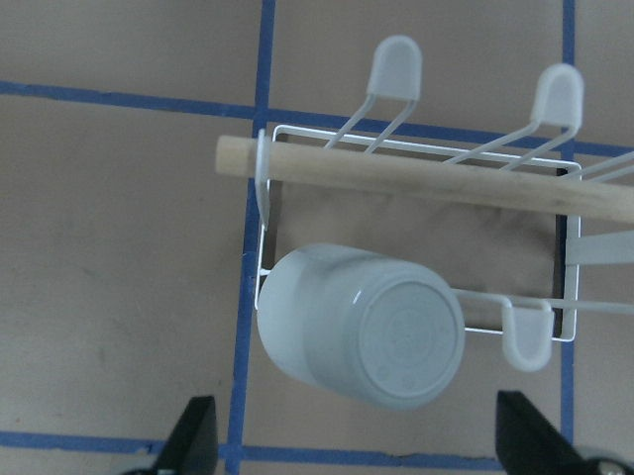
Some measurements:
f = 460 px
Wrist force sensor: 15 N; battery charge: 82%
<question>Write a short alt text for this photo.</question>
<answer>A robot's view down onto a white rack with a wooden rod and a pale cup, on a surface marked with blue lines.</answer>
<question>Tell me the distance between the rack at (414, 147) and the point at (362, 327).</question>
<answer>Roughly 7.9 in.</answer>
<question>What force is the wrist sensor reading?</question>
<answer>15 N</answer>
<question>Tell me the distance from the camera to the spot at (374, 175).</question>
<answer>The depth is 6.1 in.</answer>
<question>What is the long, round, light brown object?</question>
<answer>It is a wooden rod, like a dowel.</answer>
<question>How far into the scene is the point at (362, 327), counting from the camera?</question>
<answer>Roughly 6.5 in.</answer>
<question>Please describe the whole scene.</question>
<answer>A white wire rack with rounded prong ends and a wooden rod stands on a grayish-brown surface crossed by blue lines. A smooth, pale cup-like object is beside the rod. Dark gripper tips show at the bottom of the view.</answer>
